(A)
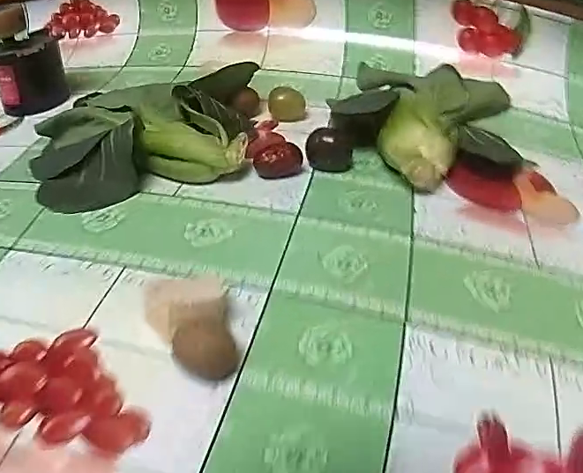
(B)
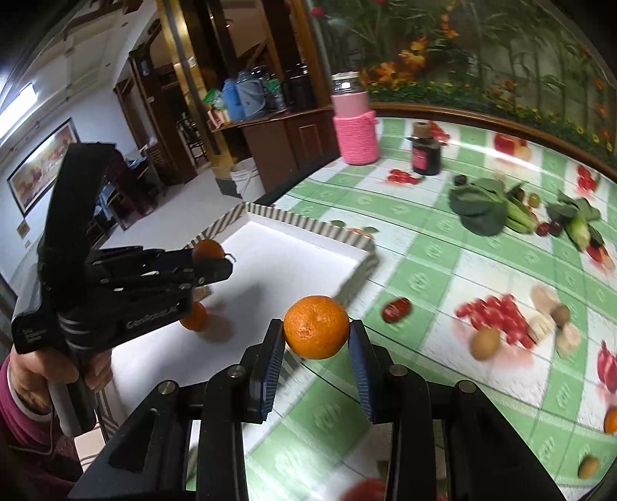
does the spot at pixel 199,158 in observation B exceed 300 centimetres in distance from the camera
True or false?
True.
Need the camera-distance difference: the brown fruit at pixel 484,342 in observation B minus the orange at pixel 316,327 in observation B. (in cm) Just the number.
3.6
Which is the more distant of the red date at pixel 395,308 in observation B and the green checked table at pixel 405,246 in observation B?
green checked table
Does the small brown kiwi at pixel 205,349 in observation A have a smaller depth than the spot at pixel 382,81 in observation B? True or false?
True.
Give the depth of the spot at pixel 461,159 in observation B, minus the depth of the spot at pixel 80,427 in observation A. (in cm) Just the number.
21.4
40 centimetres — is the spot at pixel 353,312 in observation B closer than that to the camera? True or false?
True.
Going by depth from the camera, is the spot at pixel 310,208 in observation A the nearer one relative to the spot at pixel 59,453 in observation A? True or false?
False.
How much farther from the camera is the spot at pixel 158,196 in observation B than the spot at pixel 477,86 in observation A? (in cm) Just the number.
279.5
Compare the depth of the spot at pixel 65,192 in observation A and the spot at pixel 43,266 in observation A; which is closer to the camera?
spot at pixel 43,266 in observation A
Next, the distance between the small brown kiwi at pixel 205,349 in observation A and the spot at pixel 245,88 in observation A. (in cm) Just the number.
23.3
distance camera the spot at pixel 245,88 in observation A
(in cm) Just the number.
36.8
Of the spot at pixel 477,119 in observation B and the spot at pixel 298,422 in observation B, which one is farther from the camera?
spot at pixel 477,119 in observation B
